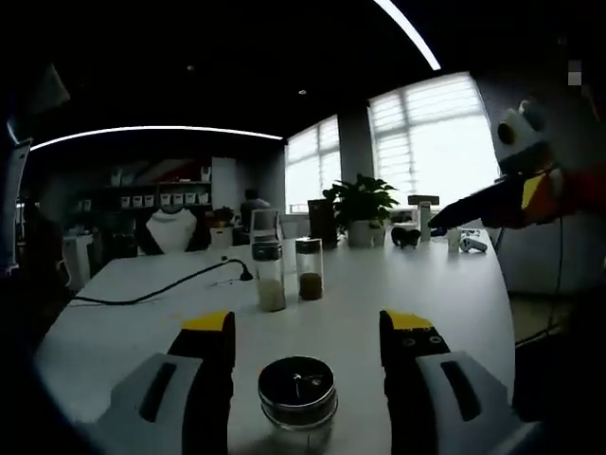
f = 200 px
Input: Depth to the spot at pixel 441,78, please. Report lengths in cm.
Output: 159.2
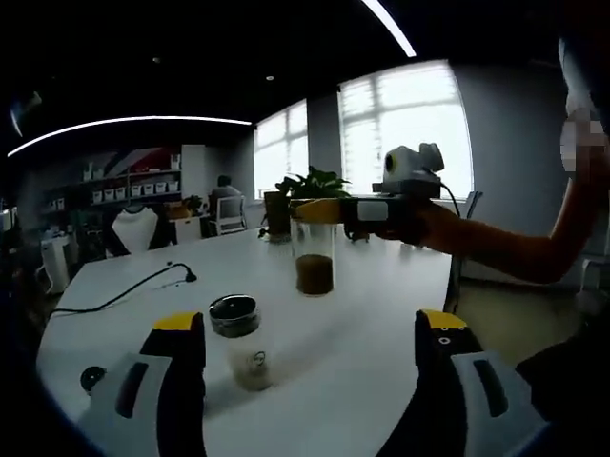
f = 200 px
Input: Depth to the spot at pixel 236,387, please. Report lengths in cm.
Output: 18.1
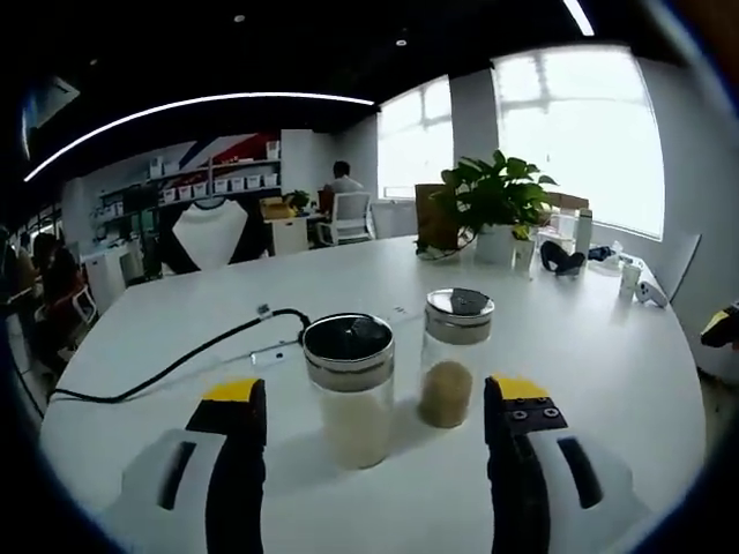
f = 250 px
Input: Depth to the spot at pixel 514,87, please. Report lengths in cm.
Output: 164.5
